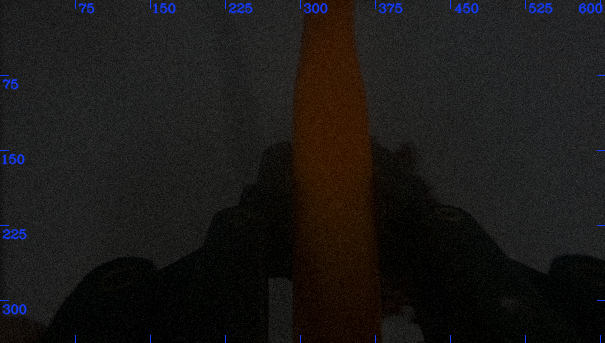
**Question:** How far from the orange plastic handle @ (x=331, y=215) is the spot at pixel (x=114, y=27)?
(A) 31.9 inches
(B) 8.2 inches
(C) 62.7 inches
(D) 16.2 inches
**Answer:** B

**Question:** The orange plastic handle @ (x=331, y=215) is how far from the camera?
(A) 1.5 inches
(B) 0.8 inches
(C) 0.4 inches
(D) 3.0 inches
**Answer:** D

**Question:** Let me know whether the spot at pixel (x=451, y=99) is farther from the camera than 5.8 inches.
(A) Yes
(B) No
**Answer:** A

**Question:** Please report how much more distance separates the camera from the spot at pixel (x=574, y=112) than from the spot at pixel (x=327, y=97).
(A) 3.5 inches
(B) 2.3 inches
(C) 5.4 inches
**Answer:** C

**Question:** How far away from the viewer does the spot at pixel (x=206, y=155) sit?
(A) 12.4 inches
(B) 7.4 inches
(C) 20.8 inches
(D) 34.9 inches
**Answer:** B

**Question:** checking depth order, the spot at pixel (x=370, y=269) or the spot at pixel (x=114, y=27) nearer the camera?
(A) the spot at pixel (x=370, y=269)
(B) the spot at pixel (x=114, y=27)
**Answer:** A

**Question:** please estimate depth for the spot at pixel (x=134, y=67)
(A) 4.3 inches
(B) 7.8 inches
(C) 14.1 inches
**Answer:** B

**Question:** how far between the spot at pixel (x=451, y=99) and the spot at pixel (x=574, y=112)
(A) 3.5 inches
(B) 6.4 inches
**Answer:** A

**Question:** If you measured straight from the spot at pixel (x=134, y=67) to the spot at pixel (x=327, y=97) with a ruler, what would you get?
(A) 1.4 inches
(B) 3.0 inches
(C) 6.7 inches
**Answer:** C

